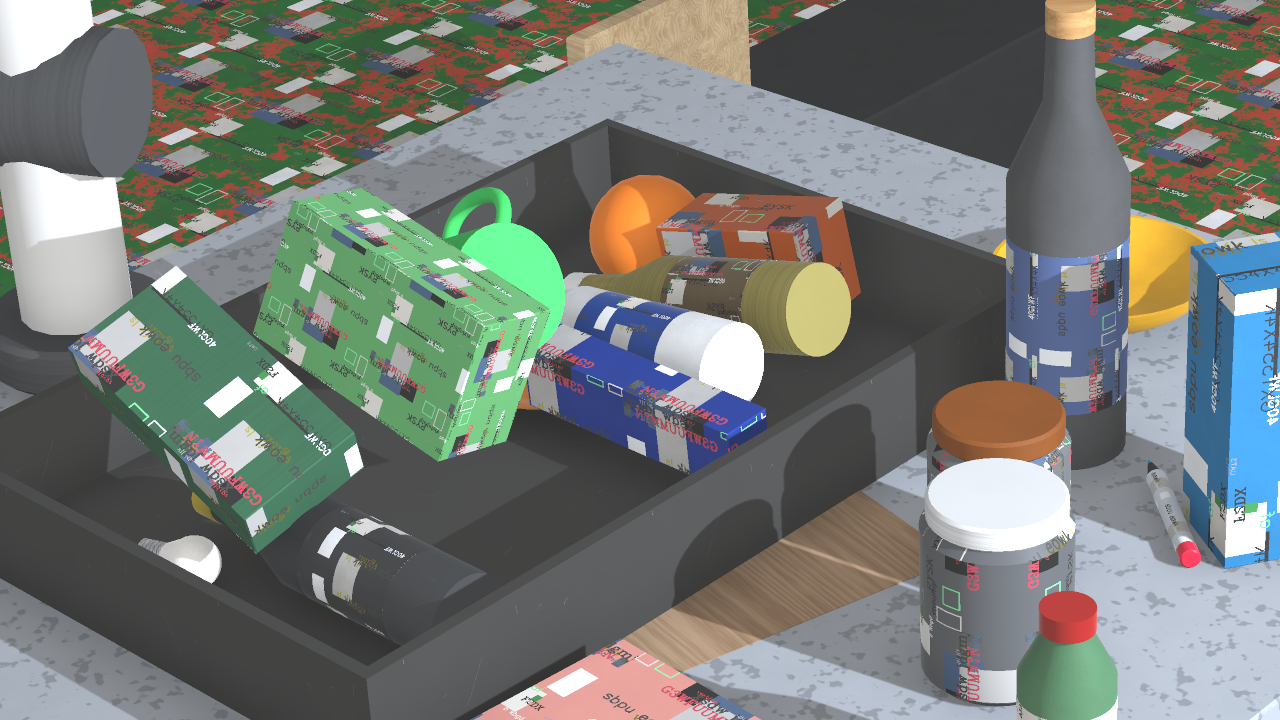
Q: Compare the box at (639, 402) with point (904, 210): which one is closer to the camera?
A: The box at (639, 402).
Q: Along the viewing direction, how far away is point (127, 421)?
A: 1.97 m.
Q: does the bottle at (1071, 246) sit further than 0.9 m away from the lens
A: Yes.
